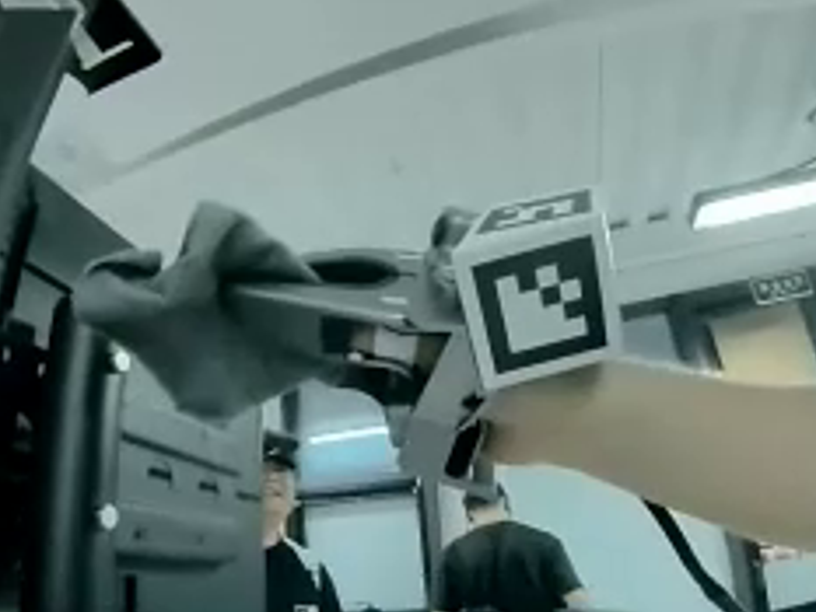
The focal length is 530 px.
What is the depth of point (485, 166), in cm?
230.1
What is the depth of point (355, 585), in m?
3.174
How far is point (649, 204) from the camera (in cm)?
258.5
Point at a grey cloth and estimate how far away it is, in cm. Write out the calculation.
Position in the image: (159, 312)
Edge pixels: (146, 248), (297, 383)
Apparent size = √((297 − 146)² + (383 − 248)²) = 203 px
Actual size ≈ 10.8 cm
Distance = focal length × actual size ÷ apparent size = 530 × 10.8 ÷ 203 = 28.2 cm
